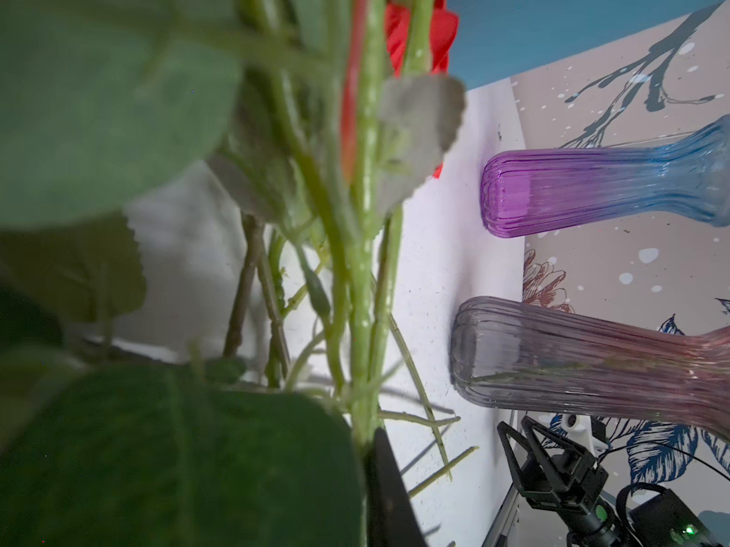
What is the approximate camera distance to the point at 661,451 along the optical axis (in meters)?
0.605

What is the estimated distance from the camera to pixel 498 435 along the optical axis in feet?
1.698

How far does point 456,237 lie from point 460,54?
0.626ft

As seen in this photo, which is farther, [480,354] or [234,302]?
[480,354]

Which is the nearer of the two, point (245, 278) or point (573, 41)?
point (245, 278)

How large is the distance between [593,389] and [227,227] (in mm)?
299

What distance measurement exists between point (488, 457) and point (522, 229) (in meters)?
0.308

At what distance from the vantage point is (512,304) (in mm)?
304

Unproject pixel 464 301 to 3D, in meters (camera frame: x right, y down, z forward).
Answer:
(0.112, 0.029, 0.349)

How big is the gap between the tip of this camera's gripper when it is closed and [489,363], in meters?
0.231

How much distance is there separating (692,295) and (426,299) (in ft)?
2.290

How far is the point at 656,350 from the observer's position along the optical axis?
0.811 ft

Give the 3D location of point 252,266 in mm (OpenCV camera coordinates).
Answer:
(-42, -2, 113)

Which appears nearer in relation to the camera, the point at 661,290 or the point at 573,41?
the point at 573,41

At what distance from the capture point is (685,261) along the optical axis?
25.14 inches

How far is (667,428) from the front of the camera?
60.6 centimetres

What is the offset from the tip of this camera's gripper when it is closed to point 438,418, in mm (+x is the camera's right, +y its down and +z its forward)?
(70, 75, 191)

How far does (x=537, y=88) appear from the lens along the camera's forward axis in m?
0.605

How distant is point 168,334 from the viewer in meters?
0.091

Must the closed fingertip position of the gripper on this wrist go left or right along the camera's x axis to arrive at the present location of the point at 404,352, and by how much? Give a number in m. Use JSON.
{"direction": "right", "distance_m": 0.031}

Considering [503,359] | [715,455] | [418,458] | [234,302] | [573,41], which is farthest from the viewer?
[715,455]

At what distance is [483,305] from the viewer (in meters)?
0.313

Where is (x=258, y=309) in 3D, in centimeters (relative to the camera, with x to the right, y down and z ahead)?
(-4.1, 1.3, 11.8)

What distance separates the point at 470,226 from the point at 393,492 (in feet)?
1.078

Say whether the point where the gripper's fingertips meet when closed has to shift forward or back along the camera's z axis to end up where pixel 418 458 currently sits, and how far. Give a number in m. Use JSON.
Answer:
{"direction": "forward", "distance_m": 0.152}

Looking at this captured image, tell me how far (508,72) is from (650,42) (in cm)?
56.9

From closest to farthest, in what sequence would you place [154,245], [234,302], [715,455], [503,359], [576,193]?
[154,245] < [234,302] < [503,359] < [576,193] < [715,455]
